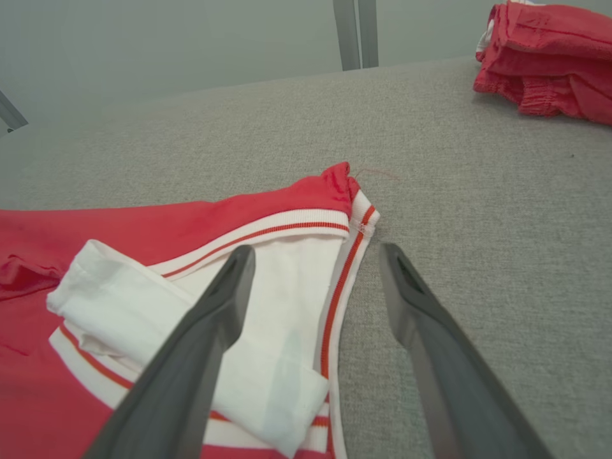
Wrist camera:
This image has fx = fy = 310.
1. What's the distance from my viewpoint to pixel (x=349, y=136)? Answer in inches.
9.9
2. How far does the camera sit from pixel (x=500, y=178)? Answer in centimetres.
19.1
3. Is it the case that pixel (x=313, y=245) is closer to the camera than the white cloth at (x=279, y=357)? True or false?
False
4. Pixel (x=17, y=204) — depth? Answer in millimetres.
300
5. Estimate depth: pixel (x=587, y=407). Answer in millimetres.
116
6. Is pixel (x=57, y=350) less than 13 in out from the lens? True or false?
True
